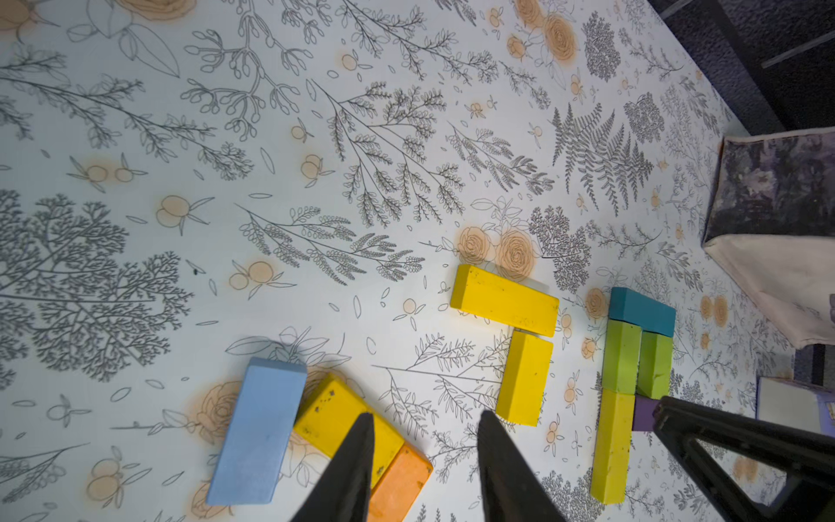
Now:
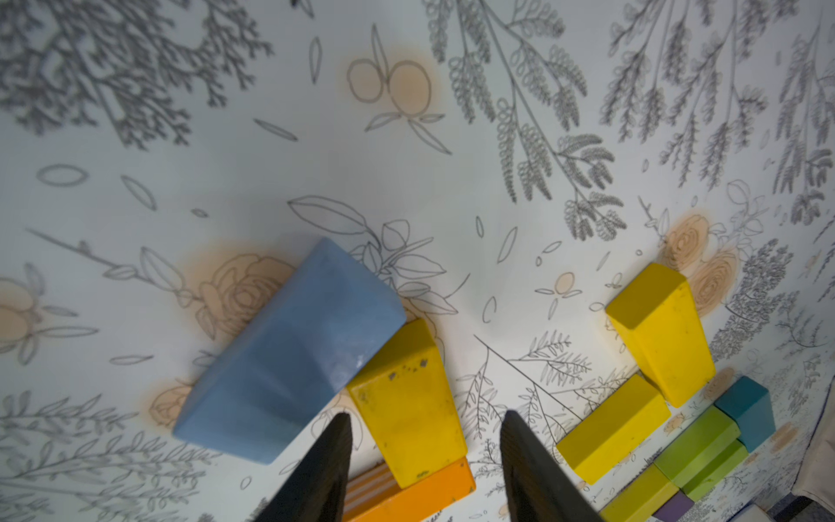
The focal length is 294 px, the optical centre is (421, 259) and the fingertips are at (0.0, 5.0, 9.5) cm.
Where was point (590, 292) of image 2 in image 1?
[431, 301]
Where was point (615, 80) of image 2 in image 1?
[361, 208]
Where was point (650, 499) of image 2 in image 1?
[615, 416]
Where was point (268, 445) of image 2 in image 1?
[264, 489]
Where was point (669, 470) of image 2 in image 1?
[612, 385]
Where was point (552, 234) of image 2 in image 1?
[380, 287]
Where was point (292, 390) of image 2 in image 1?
[263, 450]
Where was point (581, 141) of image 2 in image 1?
[363, 240]
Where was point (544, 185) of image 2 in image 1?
[357, 269]
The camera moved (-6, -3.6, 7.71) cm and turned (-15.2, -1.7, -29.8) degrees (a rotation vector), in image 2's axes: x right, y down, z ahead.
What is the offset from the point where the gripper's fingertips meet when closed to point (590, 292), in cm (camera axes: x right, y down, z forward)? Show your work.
In image 1: (431, 301)
Lens distortion: small
Without the rotation = (431, 301) rotated by (15.2, 1.7, 29.8) degrees = (437, 228)
Disparity in x = 437 - 590 = -153 px
Pixels from centre = 437 - 421 = 16 px
Depth = (focal length · move right - pixels from centre · move ahead) / disparity = (294 · (-6) - 16 · 7.71) / (-153) = (-1764 - 123.36) / (-153) = -1887.36 / (-153) = 12.3 cm
Right of the camera = (x - centre x) · depth / focal length = (590 - 421) · 12.3 / 294 = 7.1 cm
Down from the camera = (y - centre y) · depth / focal length = (292 - 259) · 12.3 / 294 = 1.4 cm
From the fingertips = (right, down, depth) - fingertips = (7.1, 1.4, 12.3) - (0.0, 5.0, 9.5) = (7.1, -3.6, 2.8) cm
Is that point where the fingertips would close? no
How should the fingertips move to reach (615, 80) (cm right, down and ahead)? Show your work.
In image 1: (361, 208)
Lens distortion: small
Without the rotation = (361, 208) rotated by (15.2, 1.7, 29.8) degrees = (422, 102)
Disparity in x = 422 - 615 = -193 px
Pixels from centre = 422 - 421 = 1 px
Depth = (focal length · move right - pixels from centre · move ahead) / disparity = (294 · (-6) - 1 · 7.71) / (-193) = (-1764 - 7.71) / (-193) = -1771.71 / (-193) = 9.2 cm
Right of the camera ≈ 6.1 cm
Down from the camera ≈ -5.2 cm
From the fingertips = (right, down, depth) - fingertips = (6.1, -5.2, 9.2) - (0.0, 5.0, 9.5) = (6.1, -10.2, -0.3) cm
Is that point where the fingertips would close? no
